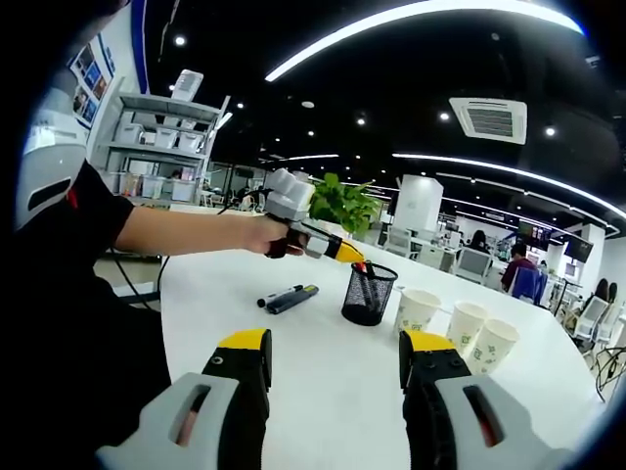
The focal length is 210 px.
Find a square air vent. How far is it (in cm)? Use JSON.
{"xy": [485, 117], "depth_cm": 158.1}
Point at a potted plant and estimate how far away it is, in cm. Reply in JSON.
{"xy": [346, 206], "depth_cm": 77.6}
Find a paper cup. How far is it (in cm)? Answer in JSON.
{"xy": [418, 307], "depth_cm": 28.5}
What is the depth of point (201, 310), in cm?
25.9
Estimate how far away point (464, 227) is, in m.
5.02
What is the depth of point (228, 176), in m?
4.61
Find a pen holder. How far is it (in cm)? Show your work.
Pixel: (368, 293)
Edge pixels: (348, 288), (387, 300)
Span in the image = sqrt((387 - 348)^2 + (300 - 288)^2) = 41 px
True span ≈ 7.2 cm
Distance from the camera = focal length * true span / span in the image = 210 * 7.2 / 41 = 36.9 cm
